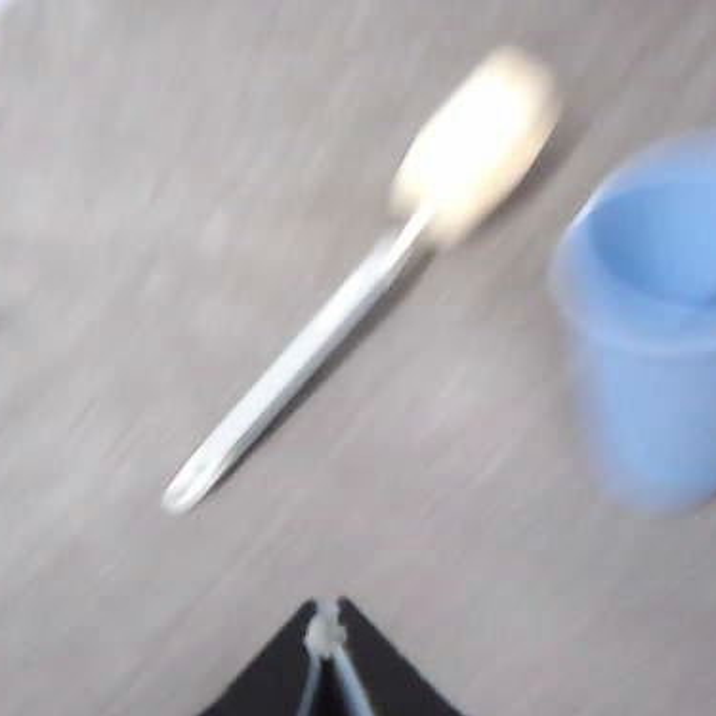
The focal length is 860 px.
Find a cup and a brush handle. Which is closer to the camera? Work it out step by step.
Cup: at (697, 266), depth: about 32.1 cm
Brush handle: at (396, 252), depth: about 44.6 cm
Depths: 32.1 < 44.6
Answer: cup
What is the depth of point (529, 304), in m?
0.430
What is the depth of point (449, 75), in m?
0.567
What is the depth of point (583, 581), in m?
0.336
